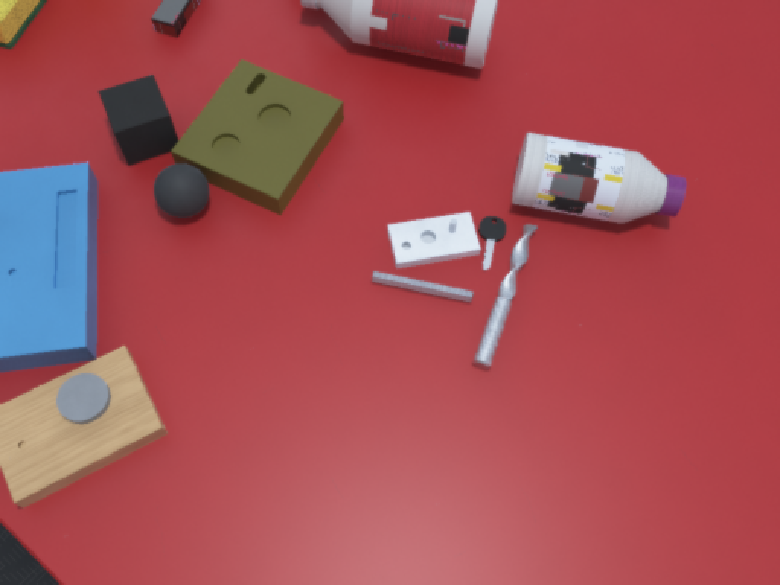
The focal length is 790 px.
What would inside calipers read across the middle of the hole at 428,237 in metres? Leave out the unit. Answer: 0.012
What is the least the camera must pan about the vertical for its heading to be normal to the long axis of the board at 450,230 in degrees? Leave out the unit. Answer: 11
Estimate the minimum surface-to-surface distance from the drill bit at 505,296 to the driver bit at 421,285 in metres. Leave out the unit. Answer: 0.015
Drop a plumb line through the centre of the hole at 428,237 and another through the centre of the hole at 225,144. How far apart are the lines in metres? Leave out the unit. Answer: 0.168
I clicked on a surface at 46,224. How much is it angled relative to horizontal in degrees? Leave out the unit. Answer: 0
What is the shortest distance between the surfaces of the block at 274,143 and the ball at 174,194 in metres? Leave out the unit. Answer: 0.005
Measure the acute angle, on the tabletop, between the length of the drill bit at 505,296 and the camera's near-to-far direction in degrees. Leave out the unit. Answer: 18
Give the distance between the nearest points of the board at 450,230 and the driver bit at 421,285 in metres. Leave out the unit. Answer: 0.007
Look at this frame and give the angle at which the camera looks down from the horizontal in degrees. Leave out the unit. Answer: 64
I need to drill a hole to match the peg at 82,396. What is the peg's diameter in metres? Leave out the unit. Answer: 0.033
